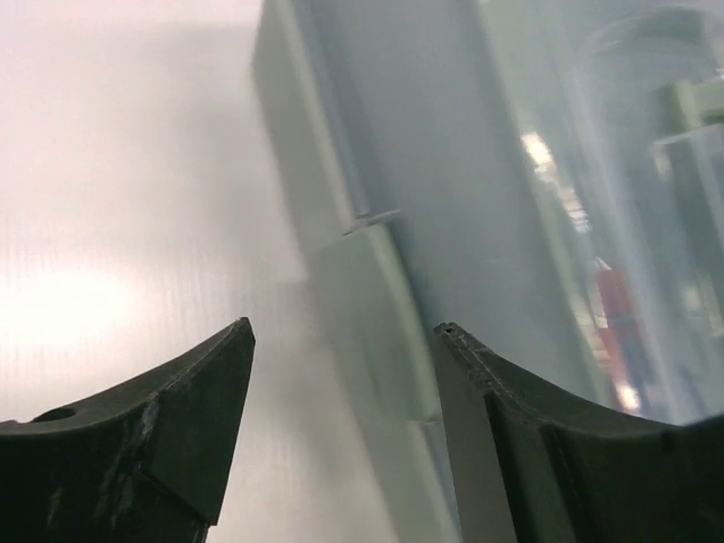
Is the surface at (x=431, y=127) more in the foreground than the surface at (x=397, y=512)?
yes

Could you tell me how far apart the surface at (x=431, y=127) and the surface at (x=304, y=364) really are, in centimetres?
The distance of the surface at (x=431, y=127) from the surface at (x=304, y=364) is about 18.8 centimeters.

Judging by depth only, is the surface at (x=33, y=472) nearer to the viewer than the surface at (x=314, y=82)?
yes

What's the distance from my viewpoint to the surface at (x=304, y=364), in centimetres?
From the viewpoint of this photo, the surface at (x=304, y=364) is 30.9 centimeters away.

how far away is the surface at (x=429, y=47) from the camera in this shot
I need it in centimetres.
The surface at (x=429, y=47) lies at roughly 17.9 centimeters from the camera.

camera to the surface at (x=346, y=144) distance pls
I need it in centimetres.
Along the camera's viewing axis, the surface at (x=346, y=144) is 21.9 centimeters out.

